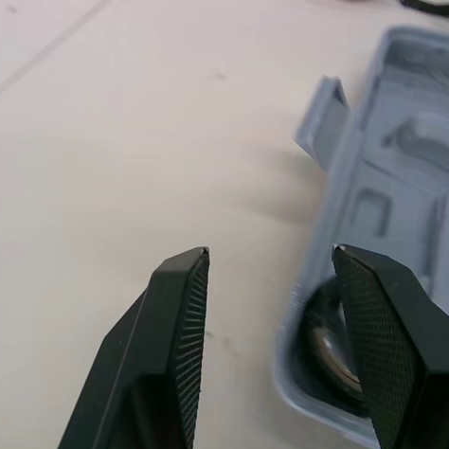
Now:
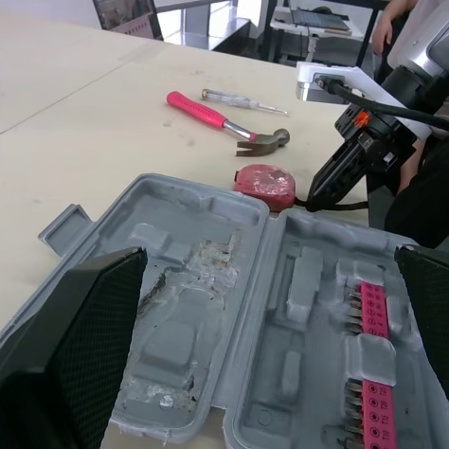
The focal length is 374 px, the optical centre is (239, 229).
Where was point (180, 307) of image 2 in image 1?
out of view
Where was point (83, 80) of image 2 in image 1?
out of view
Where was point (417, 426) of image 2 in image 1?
out of view
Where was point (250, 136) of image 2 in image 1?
out of view
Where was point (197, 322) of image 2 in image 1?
out of view
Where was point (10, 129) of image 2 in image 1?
out of view
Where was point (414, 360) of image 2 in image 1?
out of view
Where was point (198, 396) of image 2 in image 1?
out of view
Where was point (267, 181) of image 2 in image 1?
out of view
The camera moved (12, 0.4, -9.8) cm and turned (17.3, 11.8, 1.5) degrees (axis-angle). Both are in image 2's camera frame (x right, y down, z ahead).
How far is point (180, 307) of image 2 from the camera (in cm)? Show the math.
In image 1: out of view, so can't triangulate
Estimated depth: about 24.6 cm
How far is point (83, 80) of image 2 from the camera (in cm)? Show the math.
In image 1: out of view, so can't triangulate
Estimated depth: about 52.9 cm
